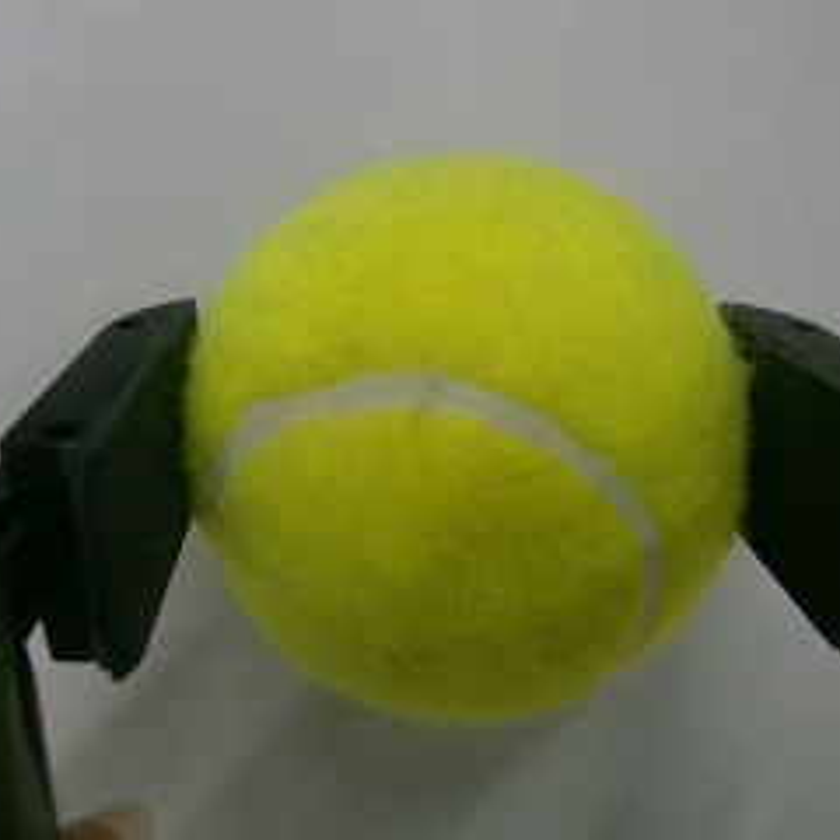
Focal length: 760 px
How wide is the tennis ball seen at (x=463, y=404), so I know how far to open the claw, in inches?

2.6 inches

